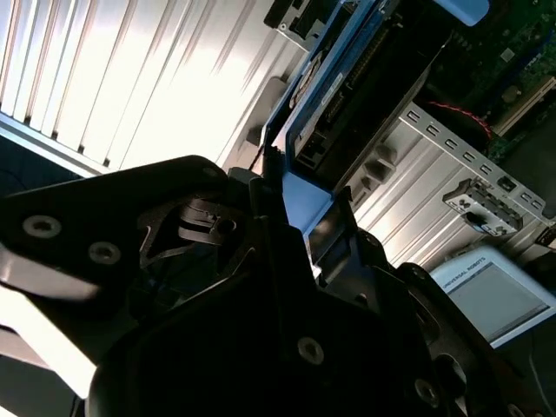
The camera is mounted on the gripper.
**Question:** Find the real distance, not the image one, between the disk at (347, 96) and the point at (273, 40). Roughly is fine.
**Answer:** 335 millimetres.

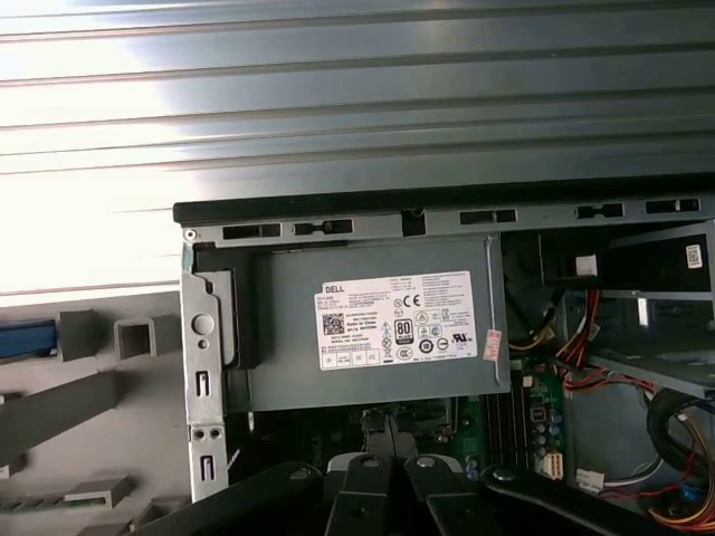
**Question:** Find the real distance, not the image one, between the white sticker at (409, 323) and the point at (479, 294). Roughly is fine.
**Answer:** 38 millimetres.

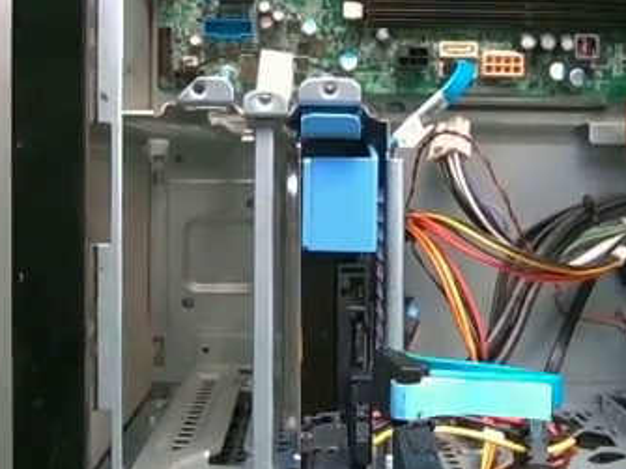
**Question:** Find the real distance, not the image one, between the blue connector at (466, 393) and the disk at (339, 311). Roughly is fine.
**Answer:** 49 millimetres.

